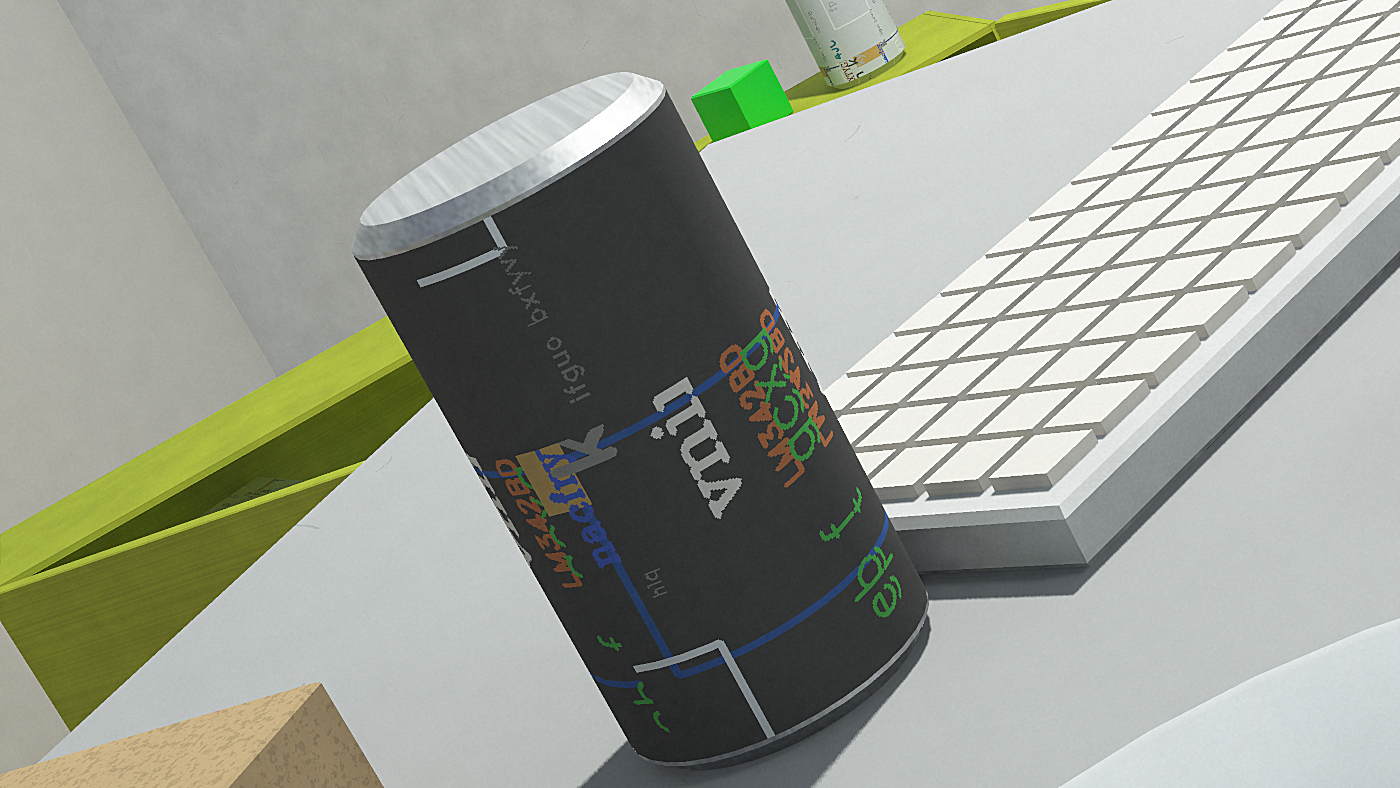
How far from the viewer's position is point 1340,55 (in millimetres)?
689

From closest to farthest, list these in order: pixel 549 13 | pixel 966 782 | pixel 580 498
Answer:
pixel 966 782 < pixel 580 498 < pixel 549 13

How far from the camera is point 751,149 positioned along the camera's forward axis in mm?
1003

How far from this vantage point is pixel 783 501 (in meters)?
0.503

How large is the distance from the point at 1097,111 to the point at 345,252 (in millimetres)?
3314

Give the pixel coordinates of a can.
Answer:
(646, 423)

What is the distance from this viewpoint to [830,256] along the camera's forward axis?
0.816m

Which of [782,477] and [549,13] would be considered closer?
[782,477]

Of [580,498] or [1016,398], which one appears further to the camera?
[1016,398]

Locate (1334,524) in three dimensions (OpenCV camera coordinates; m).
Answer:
(0.114, 0.023, 0.489)

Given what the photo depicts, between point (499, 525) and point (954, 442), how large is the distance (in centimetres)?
19.4

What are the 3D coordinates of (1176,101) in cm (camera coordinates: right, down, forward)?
(12.6, -7.7, 72.1)

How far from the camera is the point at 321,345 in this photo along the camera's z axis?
418.4 centimetres

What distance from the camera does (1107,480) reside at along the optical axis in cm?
52.6

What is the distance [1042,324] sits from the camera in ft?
2.013

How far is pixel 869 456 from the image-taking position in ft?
1.925

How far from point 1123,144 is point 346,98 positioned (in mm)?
3288

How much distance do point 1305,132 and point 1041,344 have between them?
0.099 metres
